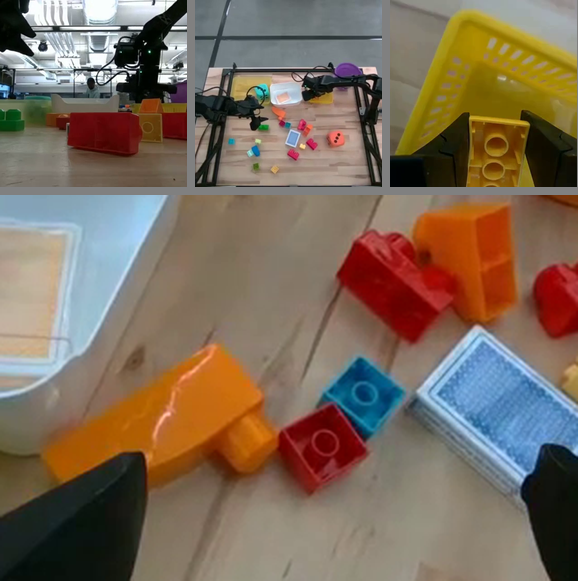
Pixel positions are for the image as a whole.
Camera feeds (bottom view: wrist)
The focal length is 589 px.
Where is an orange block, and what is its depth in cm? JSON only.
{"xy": [160, 419], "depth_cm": 26.3}
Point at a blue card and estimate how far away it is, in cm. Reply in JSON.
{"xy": [508, 407], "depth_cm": 31.5}
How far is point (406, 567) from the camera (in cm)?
28.1
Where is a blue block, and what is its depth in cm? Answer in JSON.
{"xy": [361, 393], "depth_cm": 30.2}
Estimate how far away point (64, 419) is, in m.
0.26
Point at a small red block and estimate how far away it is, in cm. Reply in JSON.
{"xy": [321, 446], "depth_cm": 28.7}
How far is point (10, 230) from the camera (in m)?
0.30
